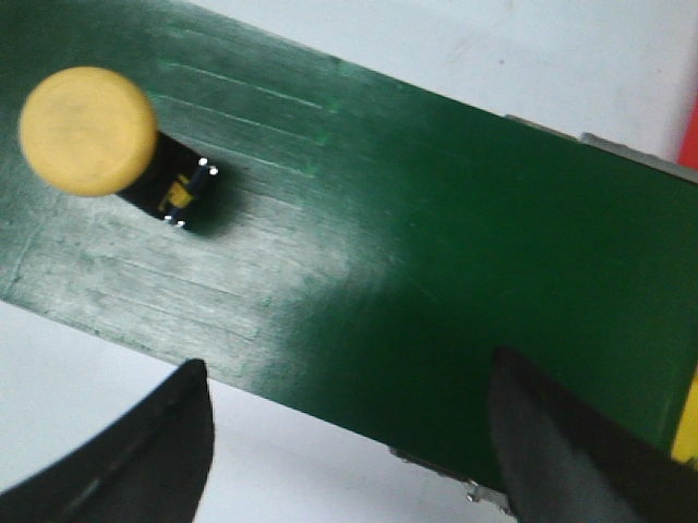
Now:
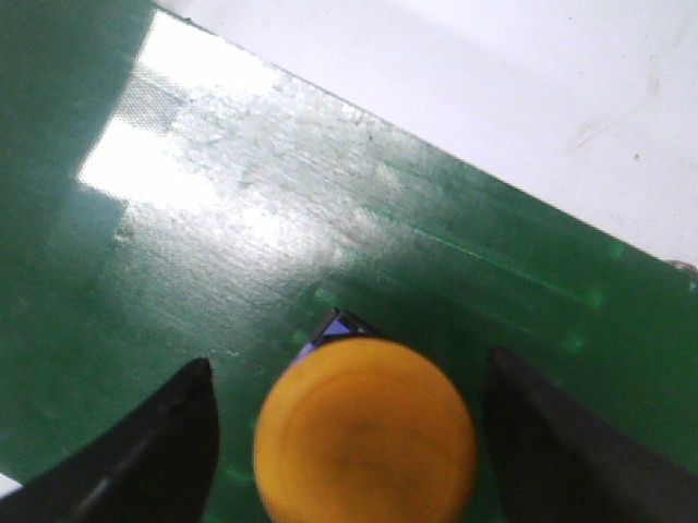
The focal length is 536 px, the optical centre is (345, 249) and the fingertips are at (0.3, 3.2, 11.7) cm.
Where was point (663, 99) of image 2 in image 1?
[517, 14]
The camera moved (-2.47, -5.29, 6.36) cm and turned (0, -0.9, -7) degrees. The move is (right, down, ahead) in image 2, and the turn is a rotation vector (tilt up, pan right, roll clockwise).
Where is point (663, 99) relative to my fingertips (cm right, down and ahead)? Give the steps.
Same point in image 1: (517, 14)
Lens distortion: small
With the camera's turn undone = (517, 14) rotated by (0, 0.9, 7) degrees = (554, 36)
Parallax in x = 554 − 663 = -109 px
Pixels from centre = 554 − 345 = 209 px
Depth = (focal length × move right − pixels from centre × move ahead) ÷ parallax = (536 × (-2.47) − 209 × 6.36) ÷ (-109) = (-1323.92 − 1329.24) ÷ (-109) = -2653.16 ÷ (-109) = 24.3 cm
Right of the camera ≈ 14.3 cm
Down from the camera ≈ -6.7 cm
From the fingertips = (right, down, depth) − fingertips = (14.3, -6.7, 24.3) − (0.3, 3.2, 11.7) = (14.0, -9.9, 12.6) cm
Would closing now pinch that exact spot? no
